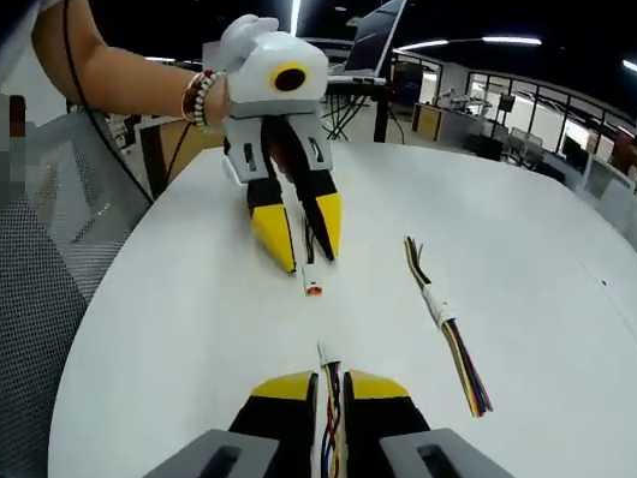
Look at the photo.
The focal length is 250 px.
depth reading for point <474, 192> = 35.2 centimeters
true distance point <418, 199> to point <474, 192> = 13.6 centimeters
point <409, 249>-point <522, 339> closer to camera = Point <522, 339>
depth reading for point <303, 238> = 22.3 centimeters
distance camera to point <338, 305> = 16.1 centimeters
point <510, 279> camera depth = 18.5 centimeters
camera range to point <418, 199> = 30.2 centimeters
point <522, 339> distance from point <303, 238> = 19.9 centimeters
